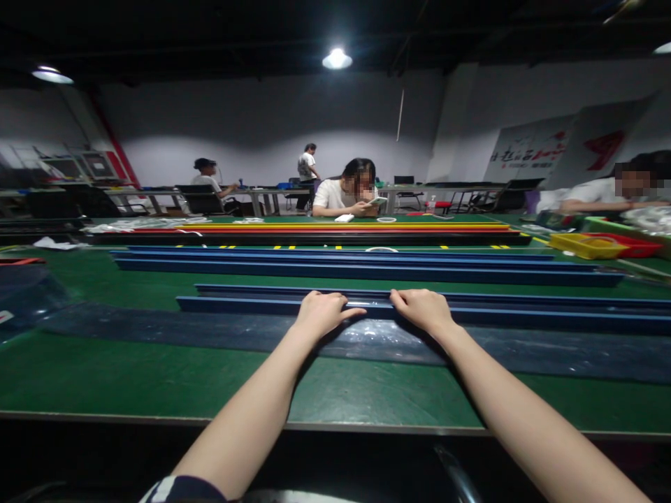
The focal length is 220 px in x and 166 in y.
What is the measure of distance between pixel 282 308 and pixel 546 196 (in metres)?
2.257

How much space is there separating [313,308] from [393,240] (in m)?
0.596

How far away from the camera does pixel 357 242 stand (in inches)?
33.31

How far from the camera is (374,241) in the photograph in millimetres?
850

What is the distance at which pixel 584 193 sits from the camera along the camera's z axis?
4.607ft

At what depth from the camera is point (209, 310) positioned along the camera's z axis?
1.394 feet

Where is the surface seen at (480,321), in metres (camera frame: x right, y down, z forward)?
(0.245, 0.158, 0.381)

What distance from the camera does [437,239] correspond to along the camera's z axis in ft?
2.852

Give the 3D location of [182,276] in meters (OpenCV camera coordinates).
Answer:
(-0.394, 0.087, 0.558)

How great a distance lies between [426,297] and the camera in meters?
0.355

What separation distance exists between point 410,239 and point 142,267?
88.1 cm

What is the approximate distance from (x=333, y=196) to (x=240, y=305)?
1245 mm

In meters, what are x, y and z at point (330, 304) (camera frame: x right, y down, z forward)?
(-0.008, 0.112, 0.350)

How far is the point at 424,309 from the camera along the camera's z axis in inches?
13.62

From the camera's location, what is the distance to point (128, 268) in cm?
60.3

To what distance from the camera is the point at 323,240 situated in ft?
2.806
